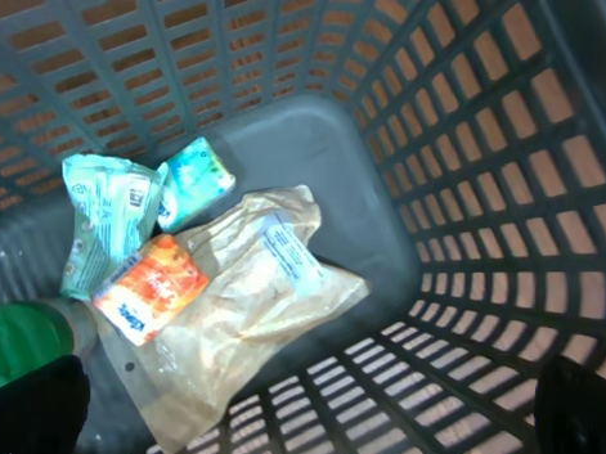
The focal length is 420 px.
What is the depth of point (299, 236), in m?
0.344
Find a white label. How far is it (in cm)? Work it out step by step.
Position in the image: (304, 270)
Endpoints: (265, 224), (315, 286)
Size in the image = sqrt((315 - 265)^2 + (286 - 224)^2) = 80 px
Physical size ≈ 6.3 cm
Depth = focal length * physical size / size in the image = 420 * 6.3 / 80 = 33.1 cm
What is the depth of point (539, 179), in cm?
22.6
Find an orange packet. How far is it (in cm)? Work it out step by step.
Position in the image: (157, 282)
Endpoints: (113, 323), (188, 253)
Size in the image = sqrt((188 - 113)^2 + (323 - 253)^2) = 103 px
Physical size ≈ 7.5 cm
Depth = focal length * physical size / size in the image = 420 * 7.5 / 103 = 30.6 cm
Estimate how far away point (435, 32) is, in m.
0.254
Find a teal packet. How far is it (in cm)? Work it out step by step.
Position in the image: (201, 181)
Endpoints: (160, 205), (219, 160)
Size in the image = sqrt((219 - 160)^2 + (205 - 160)^2) = 74 px
Physical size ≈ 6.2 cm
Depth = focal length * physical size / size in the image = 420 * 6.2 / 74 = 35.2 cm
